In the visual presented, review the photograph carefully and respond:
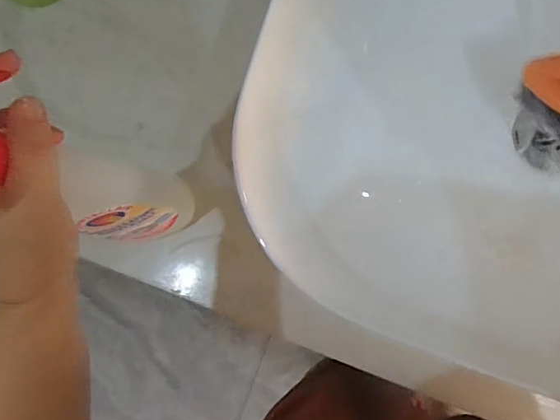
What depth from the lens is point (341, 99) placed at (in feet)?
1.357

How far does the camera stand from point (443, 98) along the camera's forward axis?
1.439 ft

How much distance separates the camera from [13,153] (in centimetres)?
26.1

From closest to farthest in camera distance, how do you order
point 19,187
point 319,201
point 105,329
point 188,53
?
1. point 19,187
2. point 319,201
3. point 188,53
4. point 105,329

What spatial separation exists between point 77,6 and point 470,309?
48.0cm

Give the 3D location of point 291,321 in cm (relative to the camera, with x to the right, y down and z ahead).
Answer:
(1.4, 10.7, 49.2)

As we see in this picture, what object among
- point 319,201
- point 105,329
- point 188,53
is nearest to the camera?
point 319,201

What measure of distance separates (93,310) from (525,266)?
3.711 feet

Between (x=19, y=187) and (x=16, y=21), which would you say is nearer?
(x=19, y=187)

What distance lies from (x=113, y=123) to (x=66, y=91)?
5.6 cm

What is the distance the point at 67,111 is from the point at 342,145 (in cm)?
27.4

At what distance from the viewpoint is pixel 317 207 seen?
40.2 centimetres

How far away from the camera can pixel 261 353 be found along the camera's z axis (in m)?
1.311

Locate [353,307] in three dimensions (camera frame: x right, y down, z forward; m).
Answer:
(0.054, 0.070, 0.359)

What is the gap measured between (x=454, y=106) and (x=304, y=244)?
0.636 ft

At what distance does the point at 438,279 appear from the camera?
0.415 m

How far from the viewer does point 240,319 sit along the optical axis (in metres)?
0.504

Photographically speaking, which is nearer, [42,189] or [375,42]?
[42,189]

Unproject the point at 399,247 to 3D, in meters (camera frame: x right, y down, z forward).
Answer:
(0.103, 0.032, 0.421)

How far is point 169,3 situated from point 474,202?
0.361 m

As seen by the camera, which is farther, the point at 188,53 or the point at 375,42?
the point at 188,53

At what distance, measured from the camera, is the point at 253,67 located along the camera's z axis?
1.185 feet

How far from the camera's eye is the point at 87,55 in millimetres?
523
